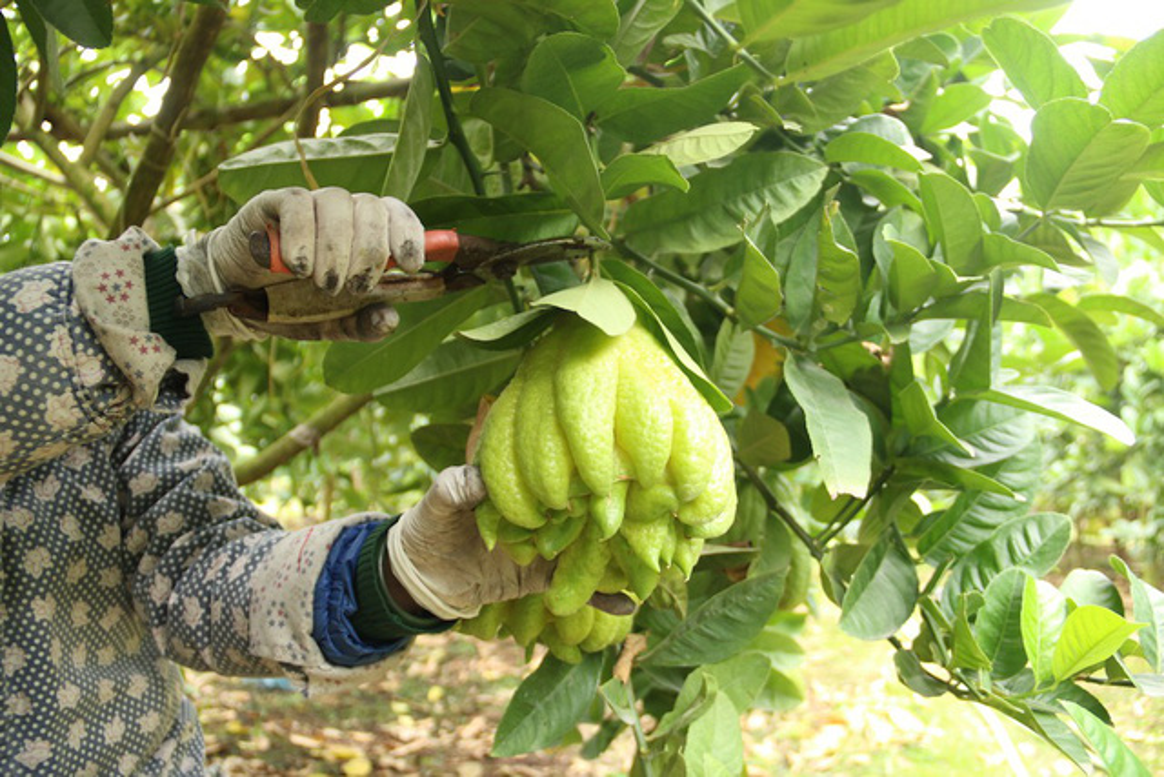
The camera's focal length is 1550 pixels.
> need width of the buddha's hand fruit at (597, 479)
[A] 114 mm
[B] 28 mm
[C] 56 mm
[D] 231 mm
[A]
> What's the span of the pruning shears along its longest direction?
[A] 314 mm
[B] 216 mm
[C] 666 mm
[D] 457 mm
[B]
